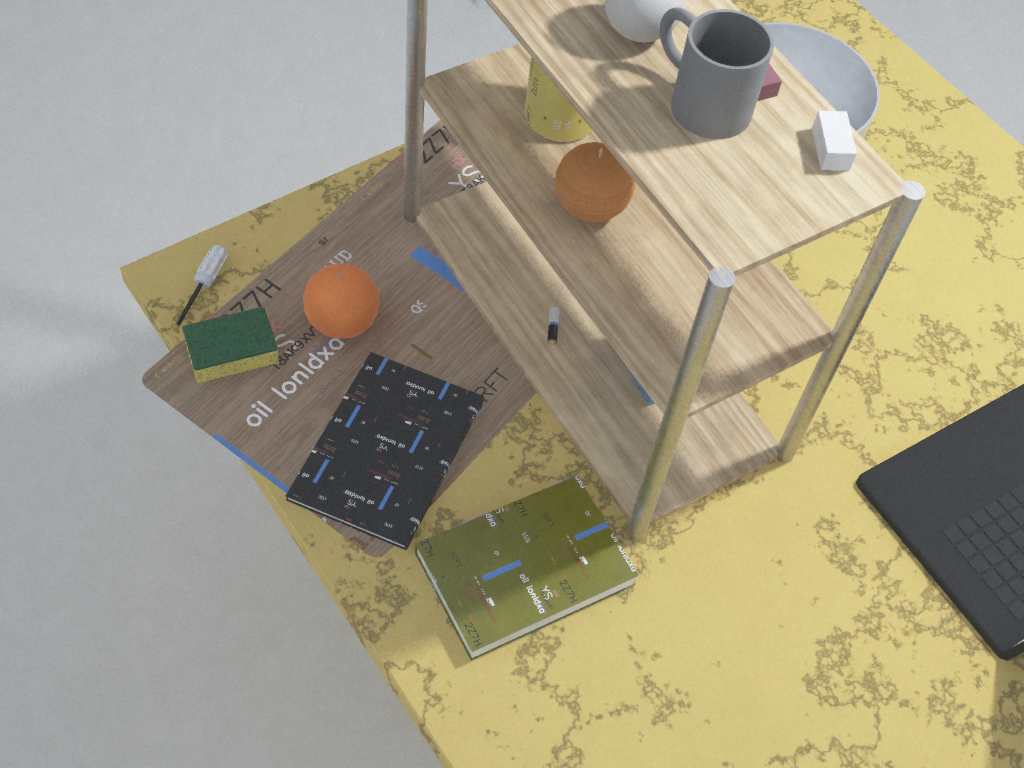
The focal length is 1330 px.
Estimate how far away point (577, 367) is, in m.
1.428
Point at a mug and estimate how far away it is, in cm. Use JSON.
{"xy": [710, 84], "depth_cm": 102.4}
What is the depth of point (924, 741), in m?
1.236
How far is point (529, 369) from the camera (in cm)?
142.2
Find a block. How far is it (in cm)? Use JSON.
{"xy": [834, 140], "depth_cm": 105.1}
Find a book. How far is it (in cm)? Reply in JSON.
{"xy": [386, 450], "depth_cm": 135.2}
